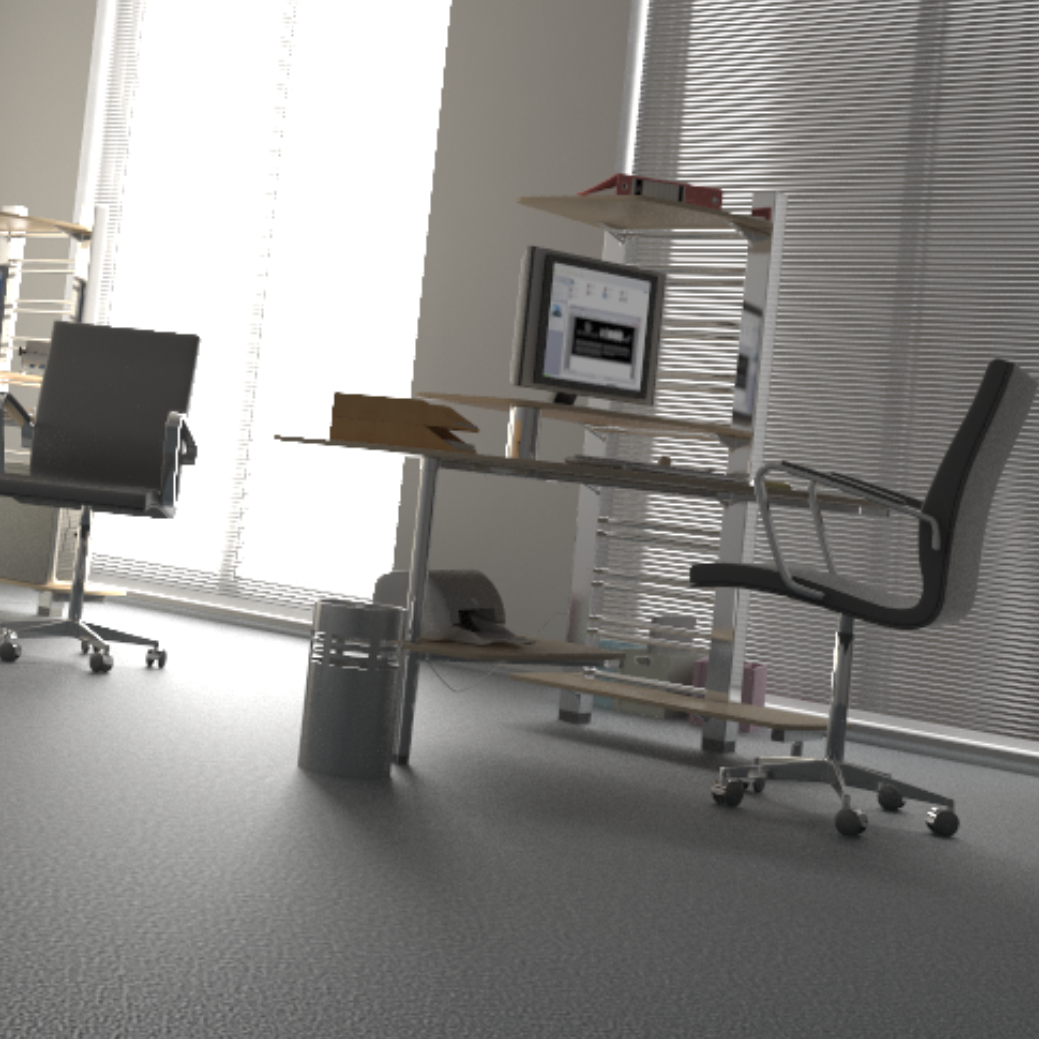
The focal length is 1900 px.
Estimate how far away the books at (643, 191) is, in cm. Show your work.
Opposite edges: (581, 191), (721, 208)
Real size ≈ 39.5 cm
Size in the image = √((721 − 581)² + (208 − 191)²) = 141 px
Depth = focal length × real size ÷ size in the image = 1900 × 39.5 ÷ 141 = 532.3 cm
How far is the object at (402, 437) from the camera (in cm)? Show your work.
Opposite edges: (329, 437), (473, 447)
Real size ≈ 35.2 cm
Size in the image = √((473 − 329)² + (447 − 437)²) = 144 px
Depth = focal length × real size ÷ size in the image = 1900 × 35.2 ÷ 144 = 464.4 cm
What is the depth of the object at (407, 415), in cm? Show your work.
Opposite edges: (332, 432), (479, 429)
Real size ≈ 35.8 cm
Size in the image = √((479 − 332)² + (432 − 429)²) = 147 px
Depth = focal length × real size ÷ size in the image = 1900 × 35.8 ÷ 147 = 462.7 cm
